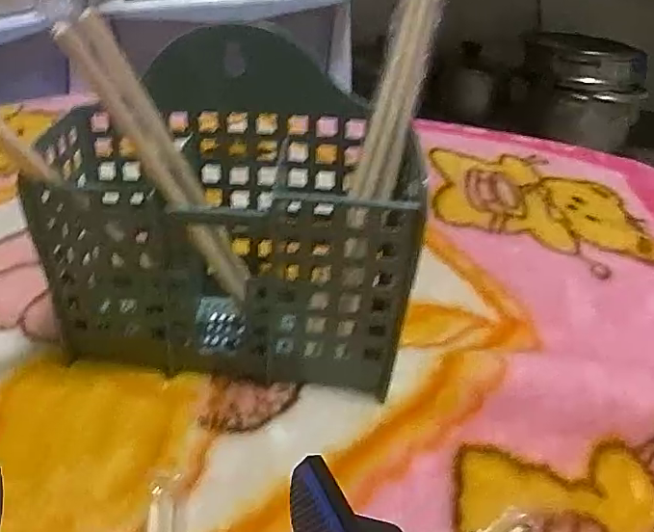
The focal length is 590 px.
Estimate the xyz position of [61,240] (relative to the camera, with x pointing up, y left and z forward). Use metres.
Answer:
(0.013, 0.121, 0.252)

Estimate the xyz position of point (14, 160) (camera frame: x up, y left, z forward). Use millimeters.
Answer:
(48, 129, 223)

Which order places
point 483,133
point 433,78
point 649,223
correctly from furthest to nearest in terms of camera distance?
point 433,78, point 483,133, point 649,223

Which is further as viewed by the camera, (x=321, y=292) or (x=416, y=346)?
(x=416, y=346)

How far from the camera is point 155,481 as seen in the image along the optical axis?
23.4 cm

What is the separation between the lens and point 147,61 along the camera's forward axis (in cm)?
73.4

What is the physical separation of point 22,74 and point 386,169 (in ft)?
2.061

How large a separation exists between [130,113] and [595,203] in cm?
44.3

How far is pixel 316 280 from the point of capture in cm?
26.1

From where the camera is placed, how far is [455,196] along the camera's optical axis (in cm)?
49.2

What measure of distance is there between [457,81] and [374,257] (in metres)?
0.915

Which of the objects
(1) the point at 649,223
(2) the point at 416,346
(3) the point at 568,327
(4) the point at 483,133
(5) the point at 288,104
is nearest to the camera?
(5) the point at 288,104

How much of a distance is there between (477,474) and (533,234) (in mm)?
244

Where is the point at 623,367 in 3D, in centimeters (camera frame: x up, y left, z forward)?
(-5.4, -18.3, 32.1)

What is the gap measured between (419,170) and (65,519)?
0.207m

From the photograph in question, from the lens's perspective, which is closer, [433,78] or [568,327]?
[568,327]

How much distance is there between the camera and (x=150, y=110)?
9.13 inches

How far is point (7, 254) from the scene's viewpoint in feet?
1.239

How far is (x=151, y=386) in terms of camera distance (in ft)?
0.925

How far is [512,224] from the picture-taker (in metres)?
0.459

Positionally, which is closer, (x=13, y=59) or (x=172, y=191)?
(x=172, y=191)

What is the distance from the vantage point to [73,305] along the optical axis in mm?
277
